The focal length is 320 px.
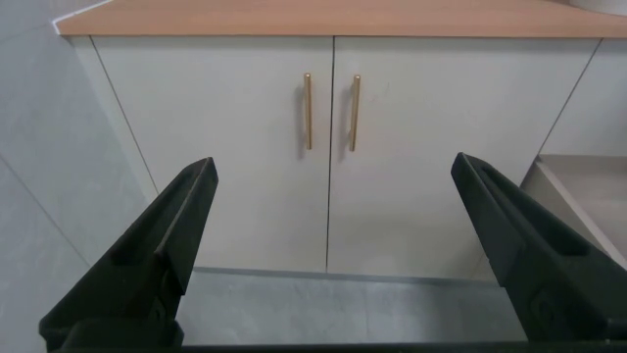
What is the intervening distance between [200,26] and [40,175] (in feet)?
1.147

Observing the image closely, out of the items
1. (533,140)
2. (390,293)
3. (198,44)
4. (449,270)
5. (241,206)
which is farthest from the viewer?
(390,293)

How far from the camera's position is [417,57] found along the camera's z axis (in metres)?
0.512

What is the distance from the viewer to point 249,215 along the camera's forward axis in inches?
31.22

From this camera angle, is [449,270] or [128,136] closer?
[128,136]

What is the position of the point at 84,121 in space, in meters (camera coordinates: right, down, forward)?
(-0.418, -0.113, 0.583)

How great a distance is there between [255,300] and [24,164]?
701 mm

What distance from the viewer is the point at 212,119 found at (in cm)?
61.9

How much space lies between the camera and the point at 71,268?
1.860 ft

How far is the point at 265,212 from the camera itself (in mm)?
781

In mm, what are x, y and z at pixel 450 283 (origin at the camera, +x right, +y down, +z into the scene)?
(450, 328, 1017)

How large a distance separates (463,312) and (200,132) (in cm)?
89.9

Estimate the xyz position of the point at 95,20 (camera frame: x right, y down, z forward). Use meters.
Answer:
(-0.364, -0.275, 0.532)

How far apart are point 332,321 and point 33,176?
0.793 metres

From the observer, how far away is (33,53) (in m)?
0.486

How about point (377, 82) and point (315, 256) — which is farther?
point (315, 256)

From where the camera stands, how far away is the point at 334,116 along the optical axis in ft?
1.953

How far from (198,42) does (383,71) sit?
1.023ft

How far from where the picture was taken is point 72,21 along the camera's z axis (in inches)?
20.67

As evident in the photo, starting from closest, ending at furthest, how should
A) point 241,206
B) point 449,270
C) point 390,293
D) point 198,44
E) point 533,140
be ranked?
point 198,44
point 533,140
point 241,206
point 449,270
point 390,293

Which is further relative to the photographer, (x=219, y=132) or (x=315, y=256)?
(x=315, y=256)

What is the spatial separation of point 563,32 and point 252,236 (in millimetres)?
756

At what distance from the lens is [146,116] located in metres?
0.626
